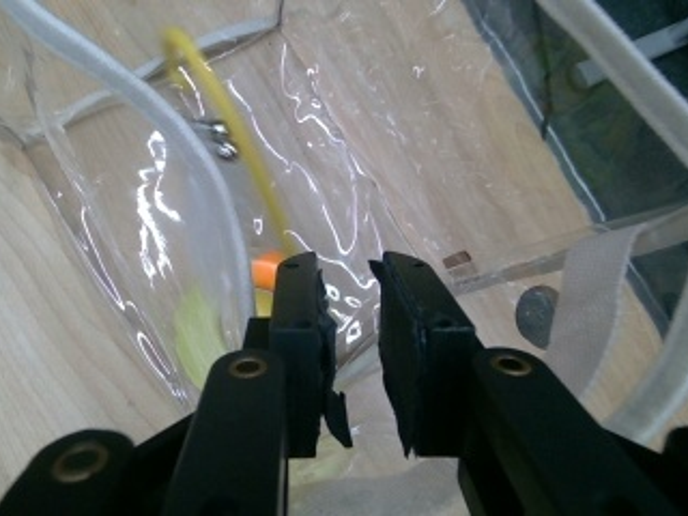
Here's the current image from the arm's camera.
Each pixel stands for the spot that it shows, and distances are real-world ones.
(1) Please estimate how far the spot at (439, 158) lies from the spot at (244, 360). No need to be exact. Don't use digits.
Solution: twelve inches
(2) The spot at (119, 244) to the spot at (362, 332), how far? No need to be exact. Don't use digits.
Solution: seven inches
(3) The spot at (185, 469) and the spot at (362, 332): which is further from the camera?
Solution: the spot at (362, 332)
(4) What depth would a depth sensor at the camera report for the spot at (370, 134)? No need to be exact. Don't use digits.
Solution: fourteen inches
